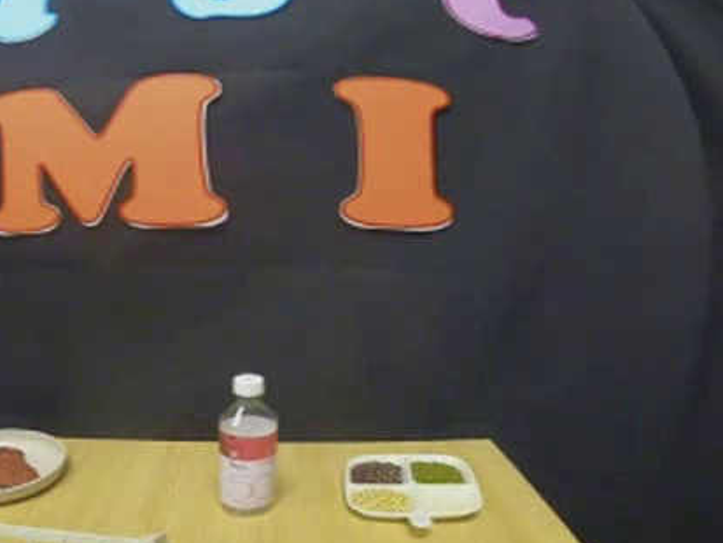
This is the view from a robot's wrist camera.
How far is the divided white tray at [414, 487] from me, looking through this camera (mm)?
around 599 millimeters

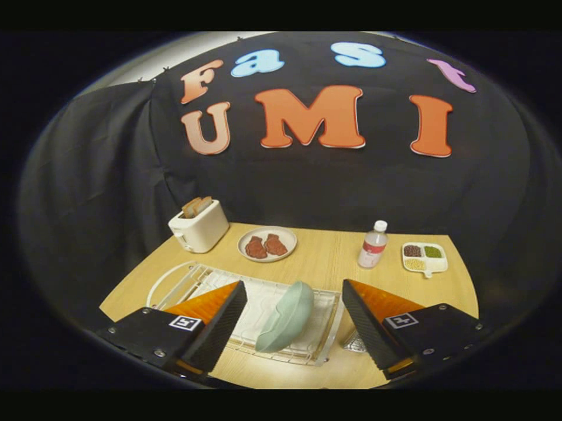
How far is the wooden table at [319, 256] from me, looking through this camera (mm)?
around 531 millimeters

